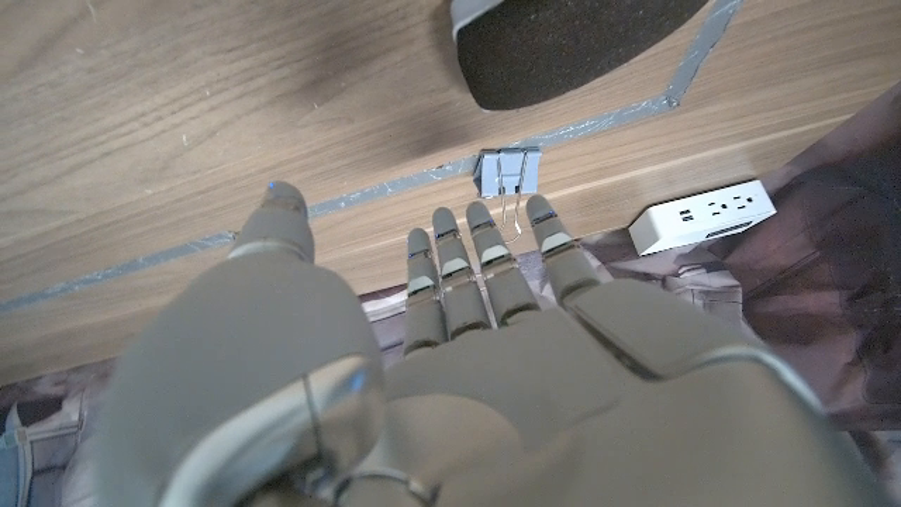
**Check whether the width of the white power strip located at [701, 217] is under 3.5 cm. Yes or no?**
no

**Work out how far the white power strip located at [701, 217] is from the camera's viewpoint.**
approximately 40.1 cm

